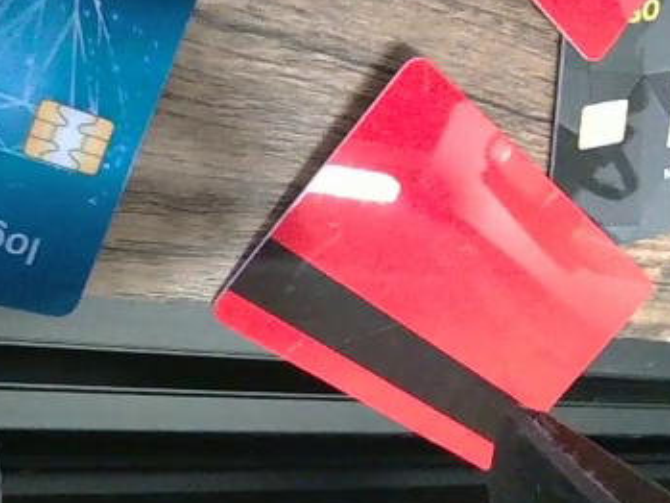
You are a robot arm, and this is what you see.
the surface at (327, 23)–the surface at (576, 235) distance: 7 centimetres
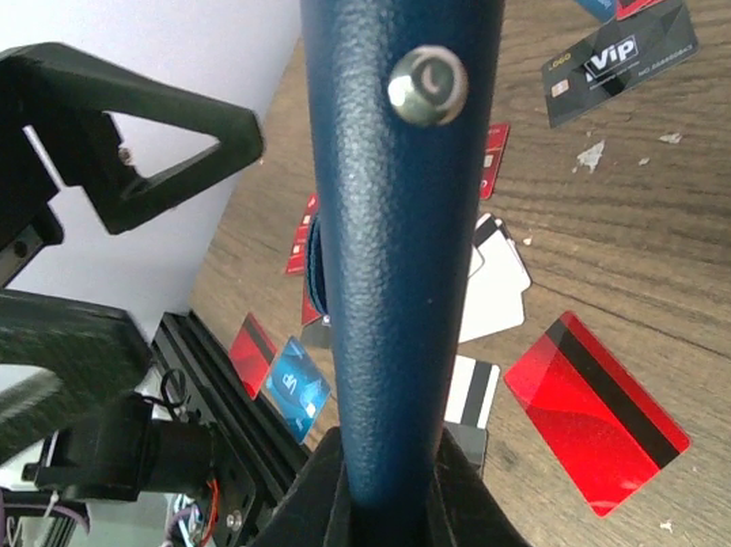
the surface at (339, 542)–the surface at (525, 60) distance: 36 centimetres
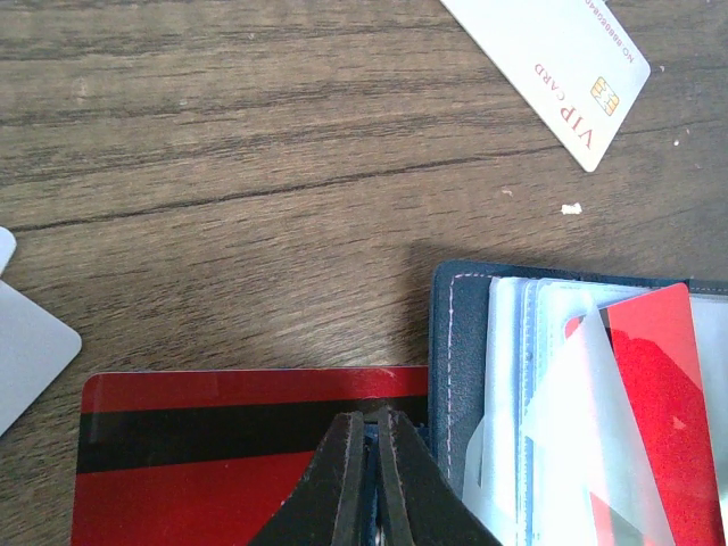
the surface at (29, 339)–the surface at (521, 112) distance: 13 centimetres
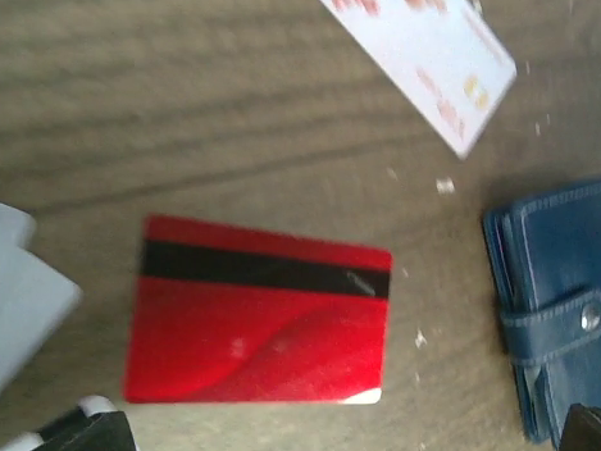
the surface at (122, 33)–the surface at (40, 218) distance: 6 centimetres
